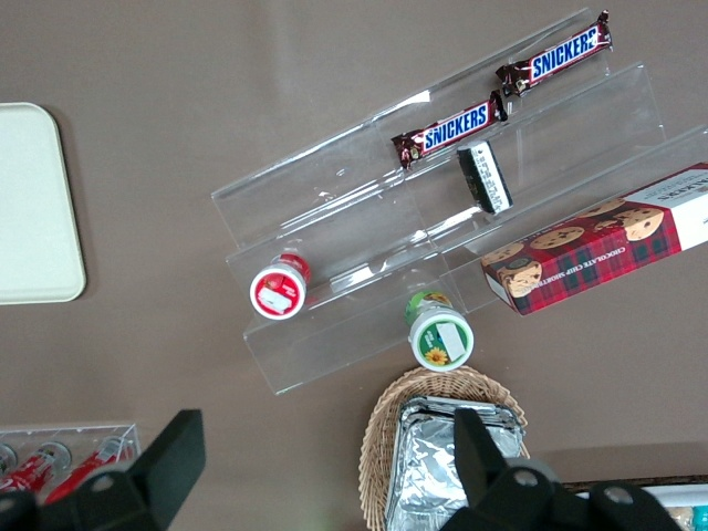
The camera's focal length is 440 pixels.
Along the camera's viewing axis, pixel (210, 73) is 54cm out.
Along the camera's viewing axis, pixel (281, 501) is 67cm out.
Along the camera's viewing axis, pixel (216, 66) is 54cm out.
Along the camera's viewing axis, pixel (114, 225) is 58cm out.
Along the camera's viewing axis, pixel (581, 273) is 36cm out.
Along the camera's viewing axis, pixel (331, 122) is 55cm out.
